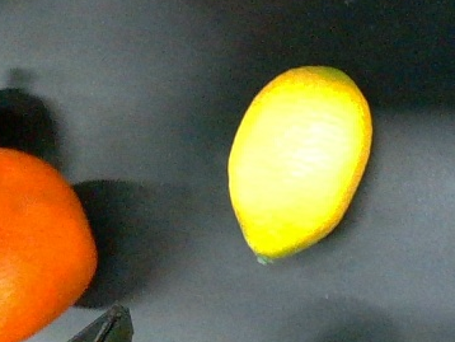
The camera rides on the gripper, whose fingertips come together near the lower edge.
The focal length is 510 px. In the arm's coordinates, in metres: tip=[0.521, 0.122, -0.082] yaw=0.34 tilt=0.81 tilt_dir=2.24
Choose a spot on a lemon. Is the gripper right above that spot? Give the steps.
Lemon: pixel (301, 143)
Spot straight below the gripper: (405, 331)
Offset right in the picture ≈ -0.032 m
Offset up in the picture ≈ 0.072 m
Picture right, in the arm's axes = (cos(yaw), sin(yaw)) = (cos(0.34), sin(0.34)) = (0.943, 0.333)
Picture up, in the arm's axes = (-sin(yaw), cos(yaw)) = (-0.333, 0.943)
Move = offset right * picture right + offset up * picture up = -0.032 * (0.943, 0.333) + 0.072 * (-0.333, 0.943) = (-0.054, 0.057) m
New position = tip + move = (0.521, 0.122) + (-0.054, 0.057) = (0.467, 0.179) m
Length of the move = sqrt((-0.054)^2 + 0.057^2) = 0.079 m
Lined up (within 0.02 m)? 0.079 >= 0.02, so no
